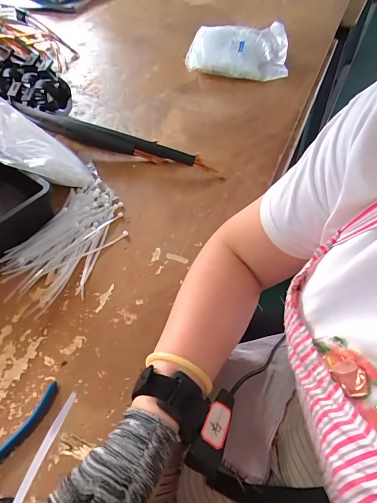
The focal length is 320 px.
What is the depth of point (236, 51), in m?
0.764
